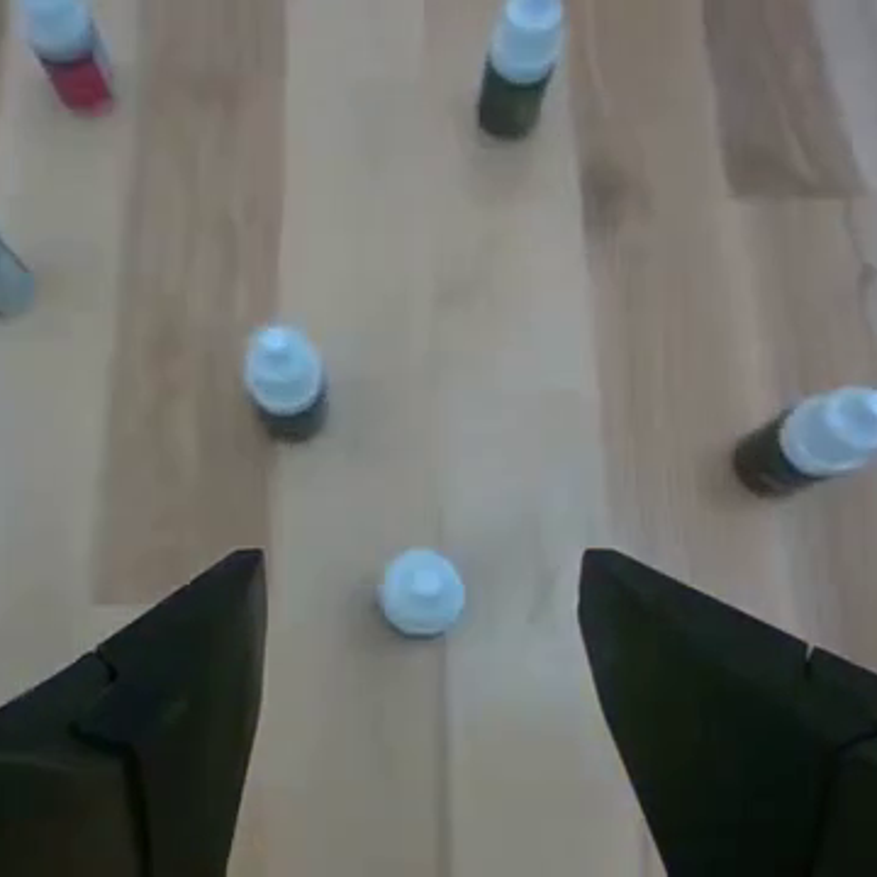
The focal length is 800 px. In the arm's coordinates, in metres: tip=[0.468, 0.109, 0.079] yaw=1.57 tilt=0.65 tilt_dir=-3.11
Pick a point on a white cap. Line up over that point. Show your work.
White cap: at (420, 588)
Going straight down, the gripper lands at: (402, 619)
Error right in the picture ≈ 0.004 m
Error up in the picture ≈ 0.007 m
Picture right, in the arm's axes = (cos(yaw), sin(yaw)) = (cos(1.57), sin(1.57)) = (0.001, 1.000)
Picture up, in the arm's axes = (-sin(yaw), cos(yaw)) = (-1.000, 0.001)
Move = error right · picture right + error up · picture up = 0.004 · (0.001, 1.000) + 0.007 · (-1.000, 0.001) = (-0.007, 0.004) m
Target = tip + move = (0.468, 0.109) + (-0.007, 0.004) = (0.461, 0.113) m
Length of the move = √((-0.007)² + 0.004²) = 0.008 m
Lined up before the move (within 0.02 m)? 0.008 < 0.02, so yes
